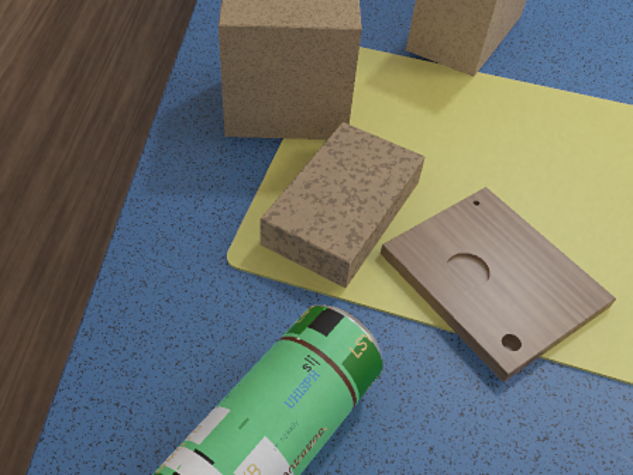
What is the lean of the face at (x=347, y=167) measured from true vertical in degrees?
90
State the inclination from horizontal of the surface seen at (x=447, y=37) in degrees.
90
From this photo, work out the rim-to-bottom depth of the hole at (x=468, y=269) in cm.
0.3
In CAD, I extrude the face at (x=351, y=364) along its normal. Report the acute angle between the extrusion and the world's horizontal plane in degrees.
51
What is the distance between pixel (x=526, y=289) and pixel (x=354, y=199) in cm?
11.9
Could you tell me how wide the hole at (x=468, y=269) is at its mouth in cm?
2.7
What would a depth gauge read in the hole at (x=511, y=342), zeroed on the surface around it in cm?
0.7
